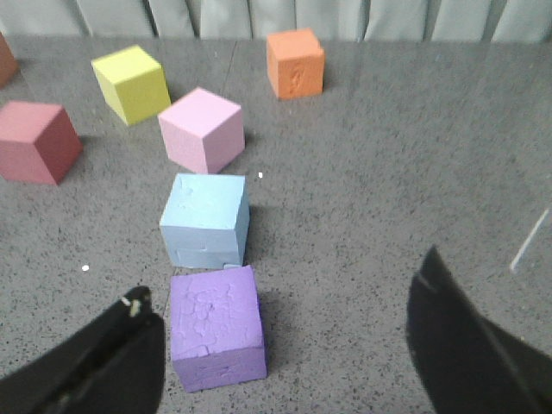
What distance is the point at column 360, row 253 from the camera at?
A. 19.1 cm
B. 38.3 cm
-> B
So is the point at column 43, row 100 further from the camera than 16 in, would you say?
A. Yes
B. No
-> A
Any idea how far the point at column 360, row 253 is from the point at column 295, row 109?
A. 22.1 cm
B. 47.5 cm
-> A
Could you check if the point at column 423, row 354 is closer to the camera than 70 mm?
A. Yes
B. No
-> B
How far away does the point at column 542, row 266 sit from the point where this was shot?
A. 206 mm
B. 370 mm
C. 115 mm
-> B
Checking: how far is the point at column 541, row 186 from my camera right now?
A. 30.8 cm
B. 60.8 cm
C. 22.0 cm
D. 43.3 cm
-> D
